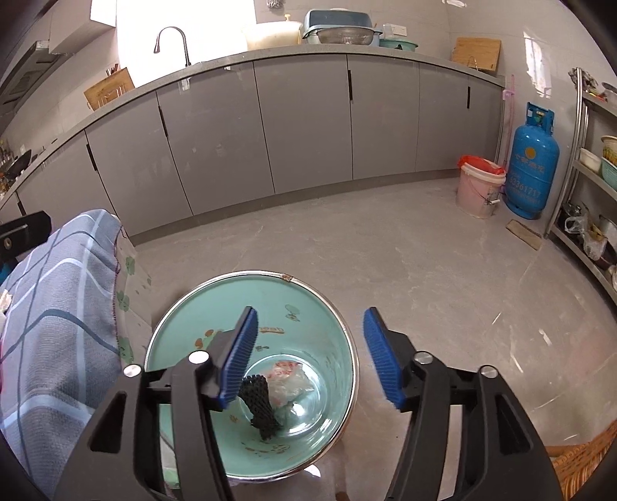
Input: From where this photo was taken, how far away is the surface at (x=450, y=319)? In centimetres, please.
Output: 61.9
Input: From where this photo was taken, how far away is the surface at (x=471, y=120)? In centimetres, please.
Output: 106.3
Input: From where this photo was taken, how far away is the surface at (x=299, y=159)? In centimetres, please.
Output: 104.6
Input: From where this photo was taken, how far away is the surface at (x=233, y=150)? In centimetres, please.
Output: 93.8
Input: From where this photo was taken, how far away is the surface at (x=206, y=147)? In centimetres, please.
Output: 89.3
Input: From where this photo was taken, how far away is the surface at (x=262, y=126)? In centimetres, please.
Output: 90.5
